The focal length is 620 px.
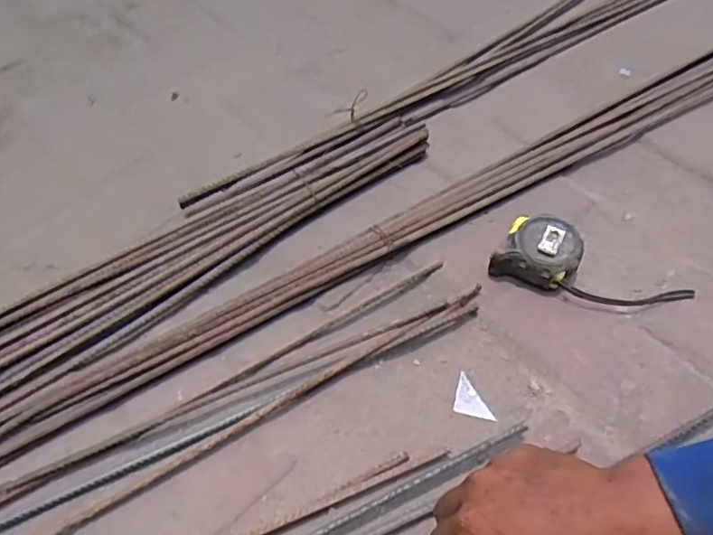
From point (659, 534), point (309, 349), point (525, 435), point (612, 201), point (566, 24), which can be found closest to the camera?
point (659, 534)

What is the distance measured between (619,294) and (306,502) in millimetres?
365

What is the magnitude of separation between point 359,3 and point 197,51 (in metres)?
0.248

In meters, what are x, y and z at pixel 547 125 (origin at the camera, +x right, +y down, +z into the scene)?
(0.231, -0.172, 0.747)

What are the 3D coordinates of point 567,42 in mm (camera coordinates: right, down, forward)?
(286, -306, 839)

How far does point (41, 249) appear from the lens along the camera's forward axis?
27.33 inches

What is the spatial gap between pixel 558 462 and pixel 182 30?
2.679ft

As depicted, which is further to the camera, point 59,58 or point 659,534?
point 59,58

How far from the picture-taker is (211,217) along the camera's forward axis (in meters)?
0.673

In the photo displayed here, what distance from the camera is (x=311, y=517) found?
1.668 feet

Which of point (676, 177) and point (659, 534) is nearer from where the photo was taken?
point (659, 534)

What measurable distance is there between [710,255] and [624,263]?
90mm

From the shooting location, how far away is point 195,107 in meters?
0.831

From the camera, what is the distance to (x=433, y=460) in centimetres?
53.2

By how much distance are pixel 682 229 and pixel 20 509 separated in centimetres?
69.4

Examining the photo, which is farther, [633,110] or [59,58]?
[59,58]

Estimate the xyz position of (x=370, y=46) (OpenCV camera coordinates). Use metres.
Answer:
(0.019, -0.306, 0.857)

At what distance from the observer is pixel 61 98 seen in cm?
86.0

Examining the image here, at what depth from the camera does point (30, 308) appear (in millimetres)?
607

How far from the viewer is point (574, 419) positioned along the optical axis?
0.557 meters

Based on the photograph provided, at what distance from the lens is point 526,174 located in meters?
0.698

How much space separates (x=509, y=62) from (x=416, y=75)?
0.122 m

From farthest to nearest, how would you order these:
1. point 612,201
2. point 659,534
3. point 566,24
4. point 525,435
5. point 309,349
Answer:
point 566,24
point 612,201
point 309,349
point 525,435
point 659,534
